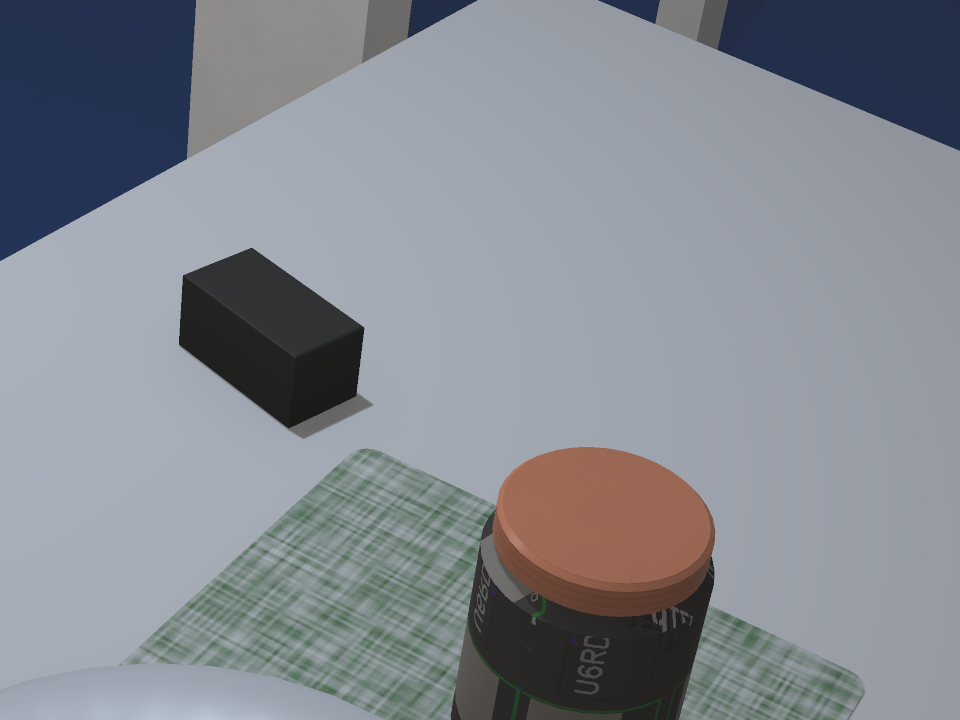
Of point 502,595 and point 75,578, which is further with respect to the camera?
point 75,578

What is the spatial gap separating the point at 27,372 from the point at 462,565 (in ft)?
0.710

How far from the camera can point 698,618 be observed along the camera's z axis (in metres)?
0.734

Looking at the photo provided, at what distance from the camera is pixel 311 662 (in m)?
0.816

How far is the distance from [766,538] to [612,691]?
0.663 feet

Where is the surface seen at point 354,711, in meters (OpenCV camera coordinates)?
(-0.045, 0.127, 0.776)

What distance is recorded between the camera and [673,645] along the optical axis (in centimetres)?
72.9

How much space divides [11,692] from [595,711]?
0.680 ft

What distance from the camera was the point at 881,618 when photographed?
0.881 m

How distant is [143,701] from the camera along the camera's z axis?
770mm

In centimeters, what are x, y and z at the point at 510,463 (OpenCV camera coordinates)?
(1.3, 4.5, 93.2)

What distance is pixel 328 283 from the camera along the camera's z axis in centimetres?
102.6

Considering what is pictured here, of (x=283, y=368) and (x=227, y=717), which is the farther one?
(x=283, y=368)

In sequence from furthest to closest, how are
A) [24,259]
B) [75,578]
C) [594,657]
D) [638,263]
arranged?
[638,263]
[24,259]
[75,578]
[594,657]

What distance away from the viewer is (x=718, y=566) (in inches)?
35.20

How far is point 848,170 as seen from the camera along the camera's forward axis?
1.180m

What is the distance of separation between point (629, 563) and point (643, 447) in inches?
9.46
